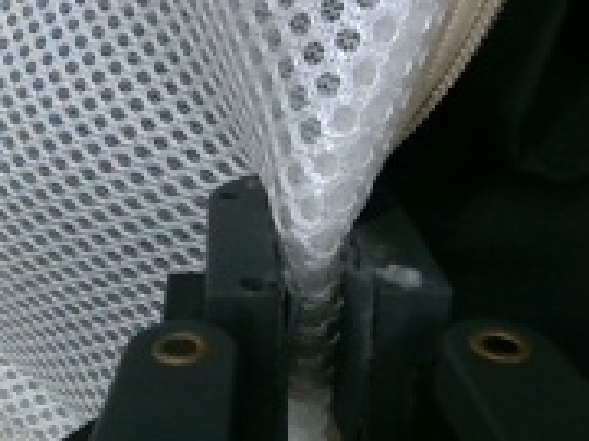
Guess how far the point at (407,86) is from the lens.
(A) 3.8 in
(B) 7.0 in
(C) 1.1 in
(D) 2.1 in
A

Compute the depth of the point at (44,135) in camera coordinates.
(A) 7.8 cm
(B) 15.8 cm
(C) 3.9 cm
B

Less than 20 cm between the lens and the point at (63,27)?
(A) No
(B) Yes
B

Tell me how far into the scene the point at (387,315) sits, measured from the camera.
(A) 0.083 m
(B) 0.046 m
A

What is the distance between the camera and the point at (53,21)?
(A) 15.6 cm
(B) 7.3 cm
A

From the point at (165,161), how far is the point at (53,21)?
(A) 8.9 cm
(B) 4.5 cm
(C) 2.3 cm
B

